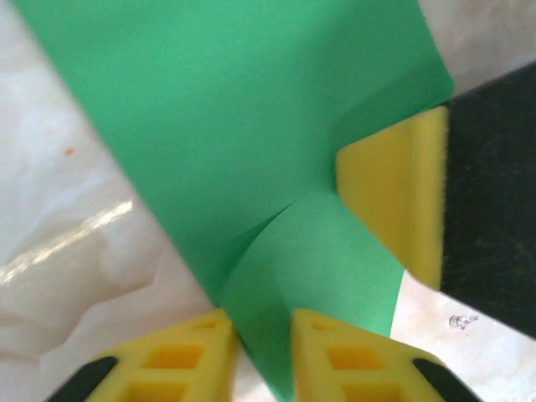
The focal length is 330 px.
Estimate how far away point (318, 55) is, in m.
0.09
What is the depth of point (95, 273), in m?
0.09
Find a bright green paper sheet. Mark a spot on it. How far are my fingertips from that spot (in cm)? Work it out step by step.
Where the fingertips would meet: at (265, 324), depth ≈ 9.4 cm
Bright green paper sheet: at (226, 104), depth ≈ 8.6 cm
Forward = object depth - fingertip depth = 8.6 - 9.4 = -0.8 cm
Right of the fingertips ≈ -1.0 cm
Down from the fingertips ≈ -6.0 cm
Total distance = √(forward² + right² + down²) = √((-0.8)² + (-1.0)² + (-6.0)²) = 6.1 cm
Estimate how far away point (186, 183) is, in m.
0.09
